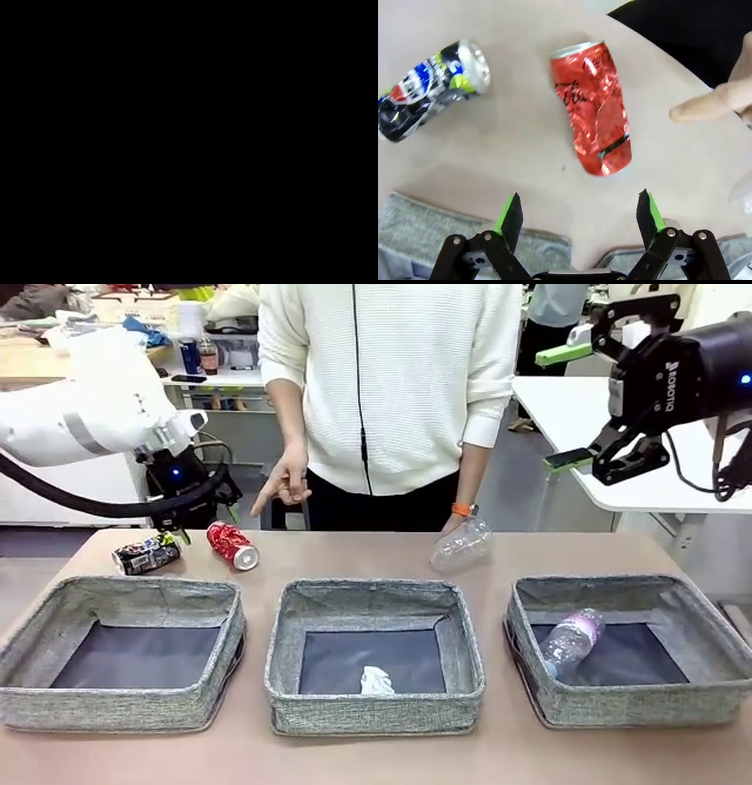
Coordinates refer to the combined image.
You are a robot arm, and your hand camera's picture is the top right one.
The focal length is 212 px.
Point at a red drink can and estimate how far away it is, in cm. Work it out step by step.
Location: (591, 107)
Edge pixels: (568, 117), (622, 100)
Size in the image = sqrt((622 - 568)^2 + (117 - 100)^2) = 57 px
Physical size ≈ 5.2 cm
Distance from the camera = focal length * physical size / size in the image = 212 * 5.2 / 57 = 19.3 cm
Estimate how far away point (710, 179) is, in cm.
31.3
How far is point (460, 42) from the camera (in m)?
0.137
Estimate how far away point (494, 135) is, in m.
0.210
